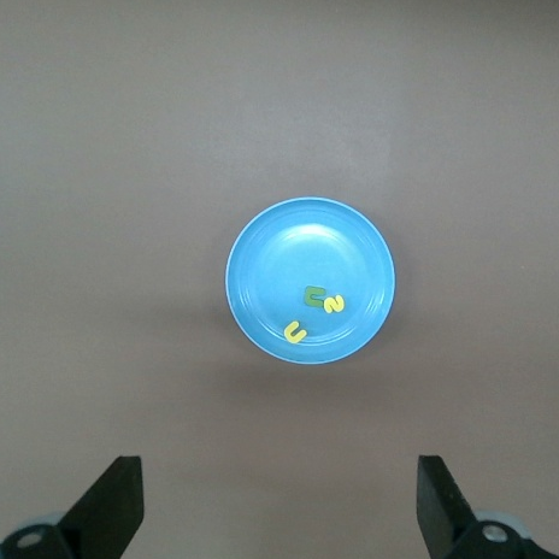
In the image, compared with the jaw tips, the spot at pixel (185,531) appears lower.
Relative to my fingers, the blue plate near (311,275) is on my right.
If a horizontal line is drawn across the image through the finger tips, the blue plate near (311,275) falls above it.
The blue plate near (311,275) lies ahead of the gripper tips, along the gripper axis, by 40.7 cm.
